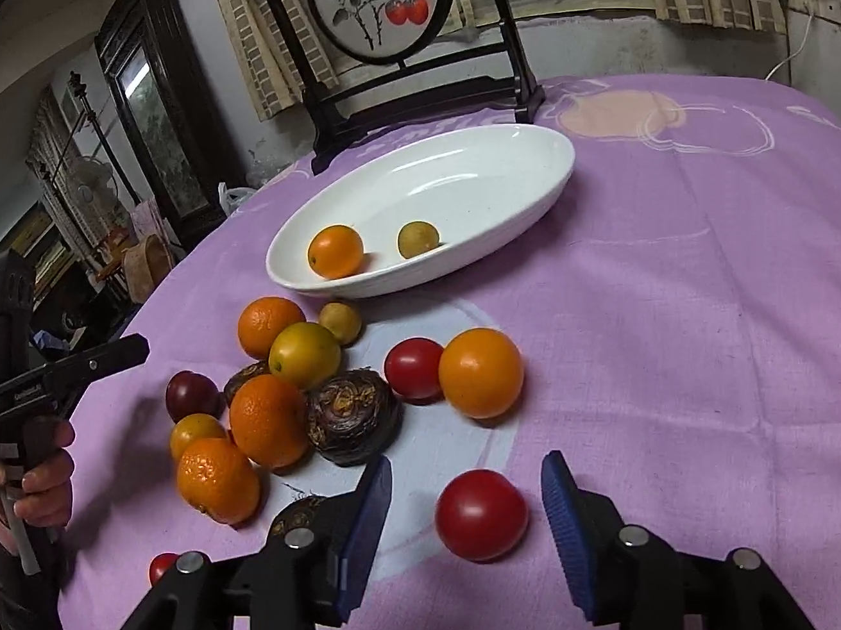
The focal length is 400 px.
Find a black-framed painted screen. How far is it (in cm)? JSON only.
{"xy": [398, 40], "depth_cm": 41.6}
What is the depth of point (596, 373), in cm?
16.2
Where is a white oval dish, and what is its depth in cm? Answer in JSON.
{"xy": [475, 168], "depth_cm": 33.1}
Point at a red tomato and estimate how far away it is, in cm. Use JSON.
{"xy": [482, 514], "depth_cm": 11.5}
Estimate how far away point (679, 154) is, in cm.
27.0
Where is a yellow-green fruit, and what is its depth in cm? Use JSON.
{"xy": [418, 239], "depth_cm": 24.0}
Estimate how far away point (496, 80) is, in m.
0.441
